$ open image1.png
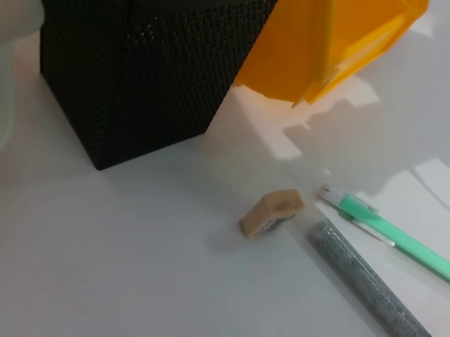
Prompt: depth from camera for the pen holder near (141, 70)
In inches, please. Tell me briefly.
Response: Its depth is about 6.6 in.

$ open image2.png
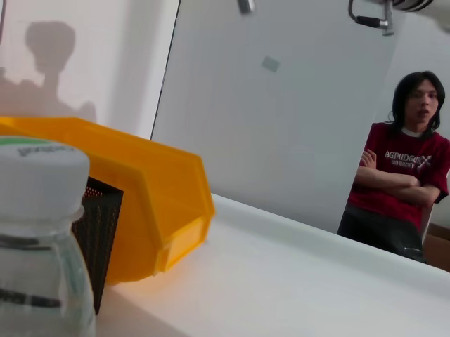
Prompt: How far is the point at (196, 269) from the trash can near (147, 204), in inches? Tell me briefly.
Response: 5.6 in

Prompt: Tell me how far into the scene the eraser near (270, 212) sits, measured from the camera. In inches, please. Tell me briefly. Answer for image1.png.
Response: About 8.2 in.

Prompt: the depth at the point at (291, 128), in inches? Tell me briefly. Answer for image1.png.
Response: I'd say 11.4 in.

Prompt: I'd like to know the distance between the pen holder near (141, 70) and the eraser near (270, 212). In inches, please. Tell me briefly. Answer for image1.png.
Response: Approximately 3.6 in.

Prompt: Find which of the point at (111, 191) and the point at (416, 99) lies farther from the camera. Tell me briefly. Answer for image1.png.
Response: The point at (416, 99), it's more distant.

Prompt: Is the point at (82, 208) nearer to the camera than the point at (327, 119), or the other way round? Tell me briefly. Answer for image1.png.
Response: The point at (82, 208), it seems.

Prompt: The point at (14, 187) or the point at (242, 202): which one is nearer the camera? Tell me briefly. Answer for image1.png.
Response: The point at (14, 187) is nearer.

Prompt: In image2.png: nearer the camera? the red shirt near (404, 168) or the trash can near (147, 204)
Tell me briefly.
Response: The trash can, by the look of it.

